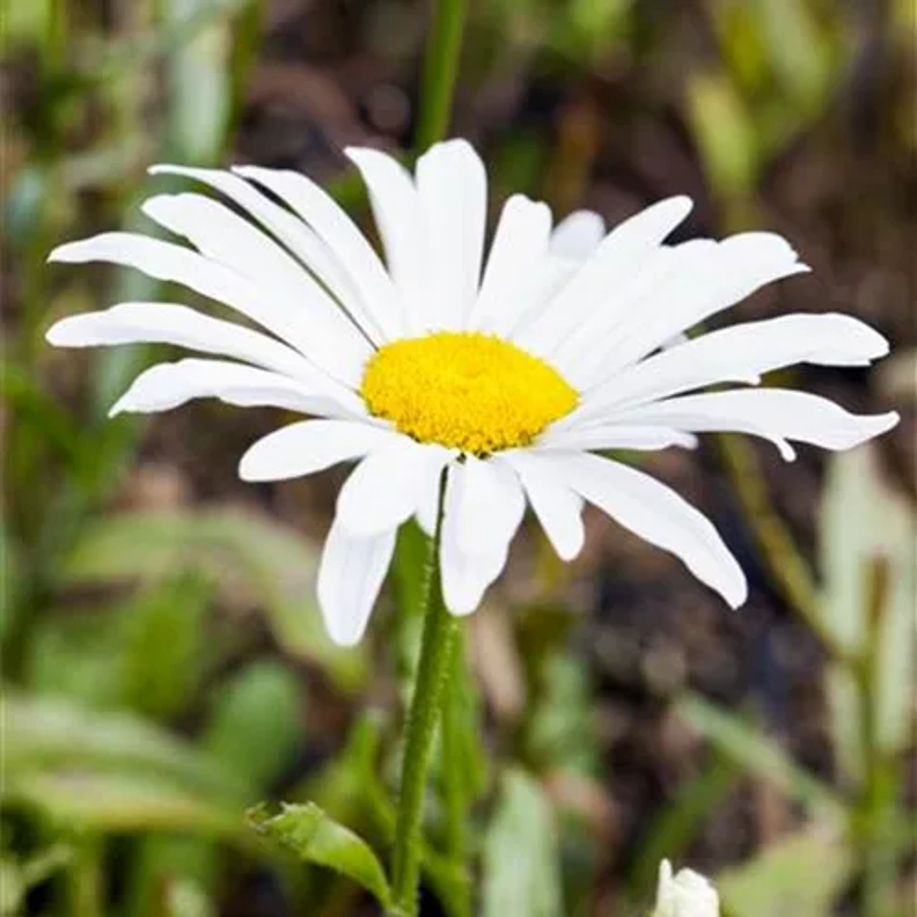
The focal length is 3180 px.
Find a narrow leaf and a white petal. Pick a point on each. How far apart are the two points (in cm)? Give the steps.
Narrow leaf: at (323, 844), depth ≈ 27.2 cm
White petal: at (740, 358), depth ≈ 27.4 cm
Difference in the image plane ≈ 5.5 cm
Depth difference = 27.4 − 27.2 = 0.2 cm
Straight-line distance = √(difference in the image plane² + depth difference²) = √(5.5² + 0.2²) = 5.5 cm
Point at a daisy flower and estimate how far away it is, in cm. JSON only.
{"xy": [466, 360], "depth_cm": 27.9}
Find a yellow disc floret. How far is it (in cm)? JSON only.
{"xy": [464, 391], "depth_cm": 27.2}
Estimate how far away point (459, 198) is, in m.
0.313
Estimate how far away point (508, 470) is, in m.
0.260
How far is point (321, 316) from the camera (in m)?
0.288
